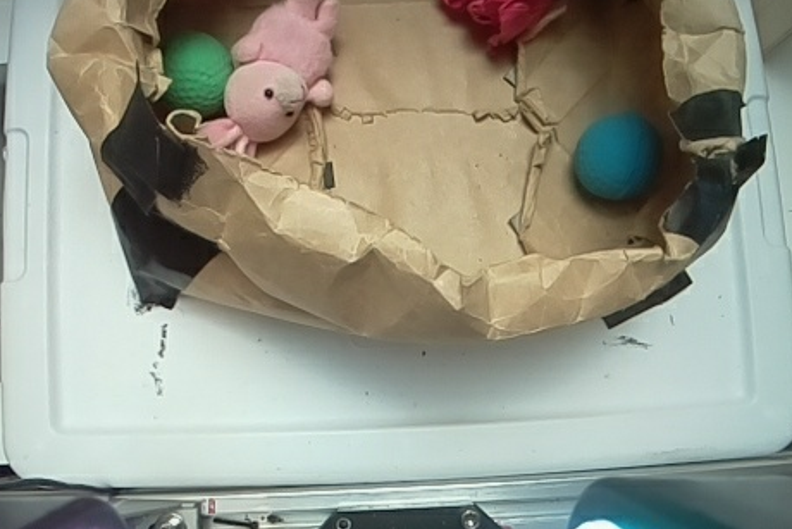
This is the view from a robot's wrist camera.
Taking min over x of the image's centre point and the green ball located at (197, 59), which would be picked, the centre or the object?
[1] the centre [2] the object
2
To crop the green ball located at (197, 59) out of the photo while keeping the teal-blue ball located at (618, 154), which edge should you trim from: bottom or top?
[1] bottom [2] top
2
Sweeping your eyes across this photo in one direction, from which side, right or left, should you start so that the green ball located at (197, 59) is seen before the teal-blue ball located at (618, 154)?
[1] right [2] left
2
